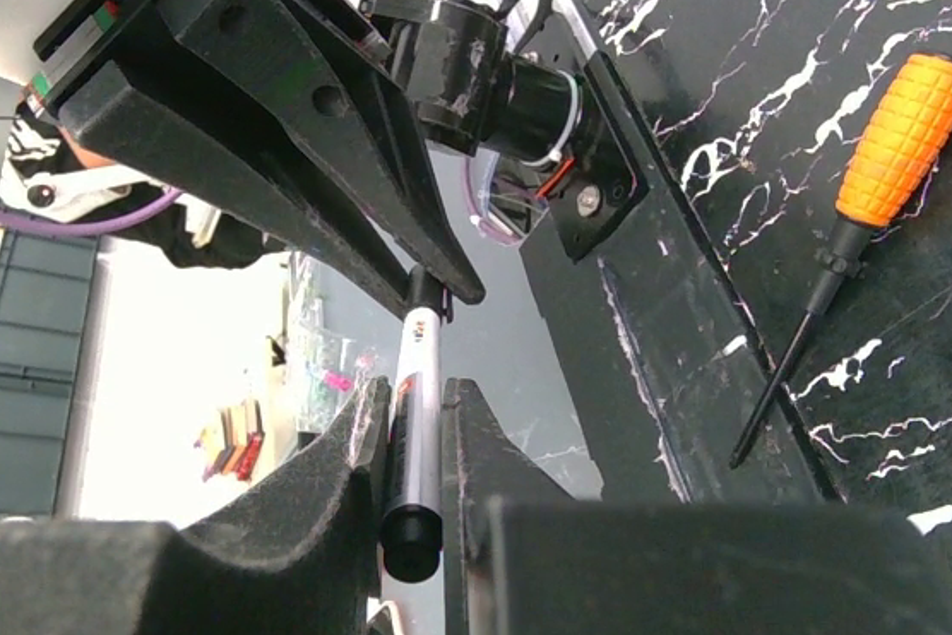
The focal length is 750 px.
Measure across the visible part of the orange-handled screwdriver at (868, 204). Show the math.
Real size ~ 18.4 cm
Edge pixels: (729, 465), (947, 57)
Size in pixels = sqrt((947 - 729)**2 + (465 - 57)**2) = 463 px
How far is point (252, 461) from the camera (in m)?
2.141
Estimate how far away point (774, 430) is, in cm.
32.3
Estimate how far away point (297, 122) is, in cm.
19.3
